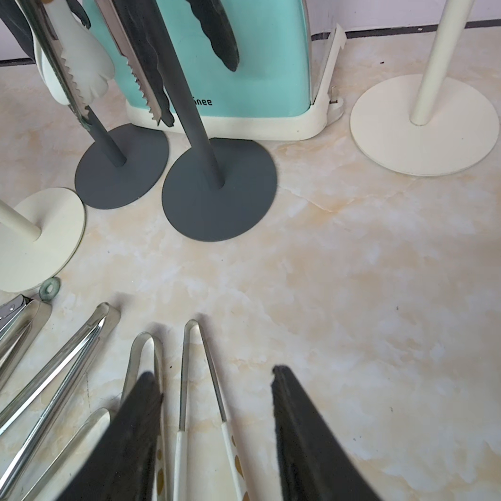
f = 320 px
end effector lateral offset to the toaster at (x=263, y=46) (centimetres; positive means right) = 4.1
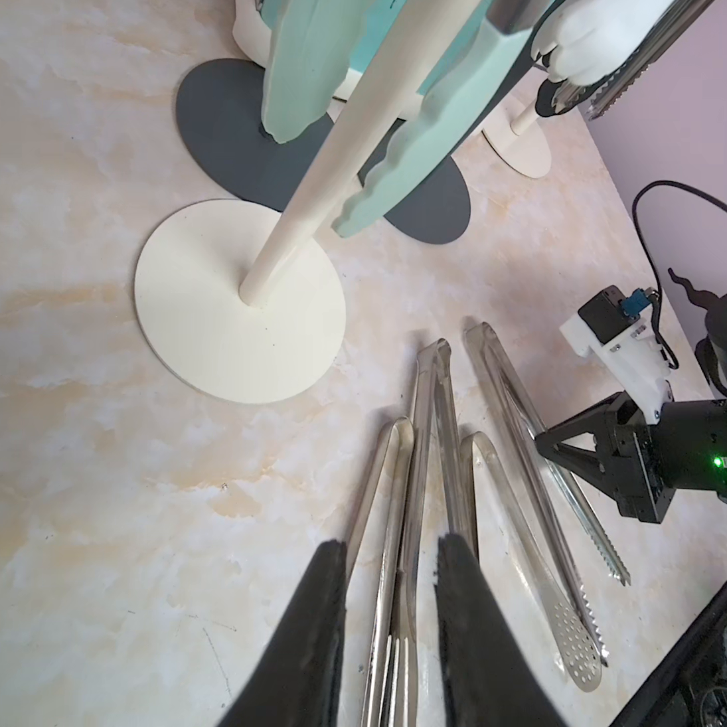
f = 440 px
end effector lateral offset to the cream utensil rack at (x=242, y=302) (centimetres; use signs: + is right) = -9.6
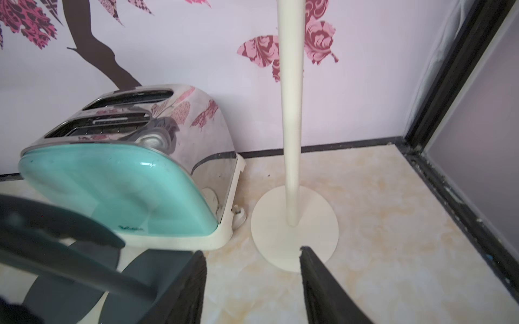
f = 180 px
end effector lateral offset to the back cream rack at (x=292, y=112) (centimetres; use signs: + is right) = 3.5
